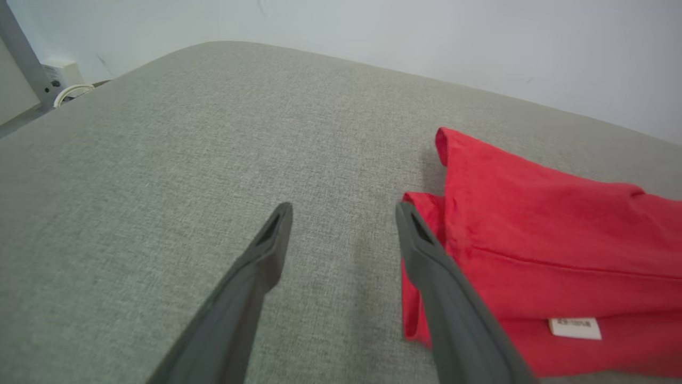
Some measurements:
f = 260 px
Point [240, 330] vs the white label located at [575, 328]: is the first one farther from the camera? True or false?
false
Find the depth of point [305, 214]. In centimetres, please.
roughly 15.8 centimetres
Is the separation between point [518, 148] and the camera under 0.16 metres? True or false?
false
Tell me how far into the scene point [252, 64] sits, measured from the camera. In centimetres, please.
roughly 30.0 centimetres
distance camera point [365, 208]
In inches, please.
roughly 6.5 inches
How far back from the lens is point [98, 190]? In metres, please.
roughly 0.153 metres
